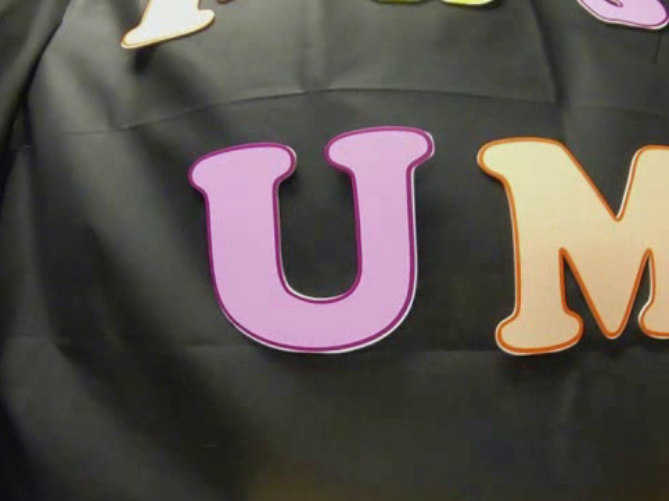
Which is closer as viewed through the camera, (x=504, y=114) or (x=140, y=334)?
(x=504, y=114)

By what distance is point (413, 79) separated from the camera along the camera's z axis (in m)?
0.558

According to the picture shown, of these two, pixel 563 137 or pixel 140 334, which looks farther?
pixel 140 334

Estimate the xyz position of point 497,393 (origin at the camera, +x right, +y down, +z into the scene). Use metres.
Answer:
(0.208, 0.198, 0.501)

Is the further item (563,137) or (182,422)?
(182,422)

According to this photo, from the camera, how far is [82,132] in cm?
63.5

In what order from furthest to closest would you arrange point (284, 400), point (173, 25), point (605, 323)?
point (173, 25) > point (284, 400) > point (605, 323)

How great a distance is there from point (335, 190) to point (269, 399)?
0.325 m

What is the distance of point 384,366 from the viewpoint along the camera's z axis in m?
0.529

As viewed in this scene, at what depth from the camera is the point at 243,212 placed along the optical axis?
0.566 meters

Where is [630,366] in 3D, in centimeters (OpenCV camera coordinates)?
(38.6, 15.1, 46.1)

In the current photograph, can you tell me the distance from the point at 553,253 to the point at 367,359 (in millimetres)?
274

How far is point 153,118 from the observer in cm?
61.9

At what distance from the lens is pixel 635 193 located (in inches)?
18.56

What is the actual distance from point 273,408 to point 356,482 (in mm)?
172

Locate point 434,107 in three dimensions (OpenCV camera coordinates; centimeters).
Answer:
(12.7, -21.7, 54.3)

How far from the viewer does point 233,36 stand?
2.048ft

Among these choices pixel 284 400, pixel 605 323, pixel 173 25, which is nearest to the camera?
pixel 605 323

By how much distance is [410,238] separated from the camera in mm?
522

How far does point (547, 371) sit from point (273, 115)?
52.2 centimetres

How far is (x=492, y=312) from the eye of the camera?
0.505 metres

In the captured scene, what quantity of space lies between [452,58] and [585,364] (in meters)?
0.497

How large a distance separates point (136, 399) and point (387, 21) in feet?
2.469
